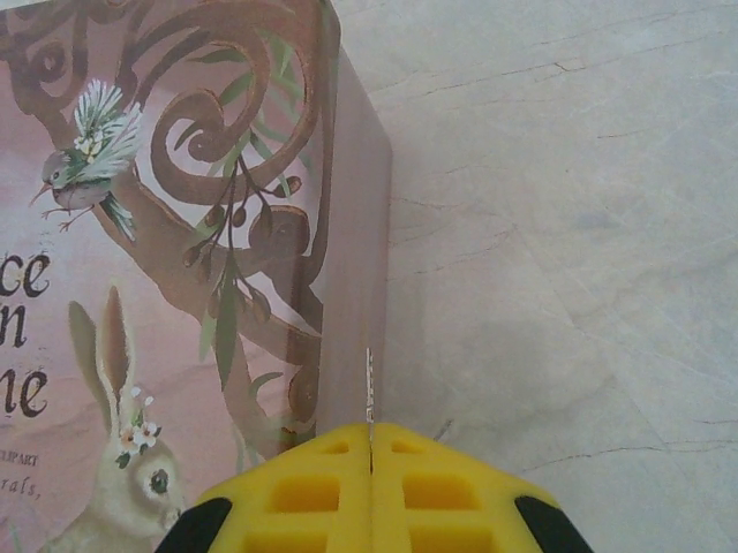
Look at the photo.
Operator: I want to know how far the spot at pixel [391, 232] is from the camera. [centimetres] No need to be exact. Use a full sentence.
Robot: In camera coordinates, the spot at pixel [391, 232] has a depth of 18 centimetres.
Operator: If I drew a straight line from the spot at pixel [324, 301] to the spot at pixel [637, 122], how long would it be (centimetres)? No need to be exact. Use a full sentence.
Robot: The straight-line distance between the spot at pixel [324, 301] and the spot at pixel [637, 122] is 13 centimetres.
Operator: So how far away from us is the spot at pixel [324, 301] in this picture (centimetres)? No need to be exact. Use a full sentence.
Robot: In camera coordinates, the spot at pixel [324, 301] has a depth of 10 centimetres.
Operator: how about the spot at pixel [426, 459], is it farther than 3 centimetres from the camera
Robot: yes
